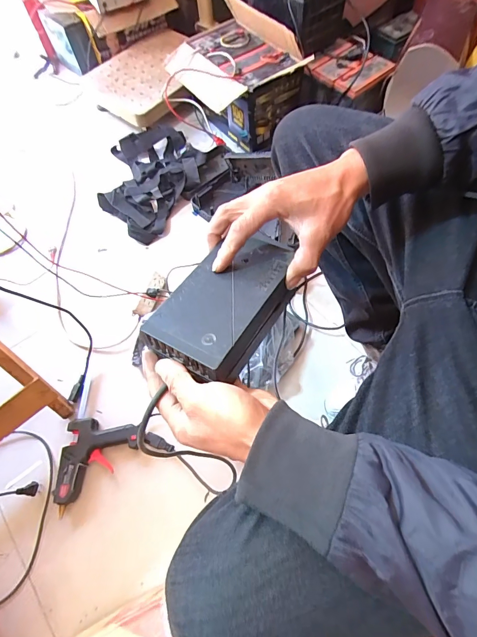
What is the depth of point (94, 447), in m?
0.719
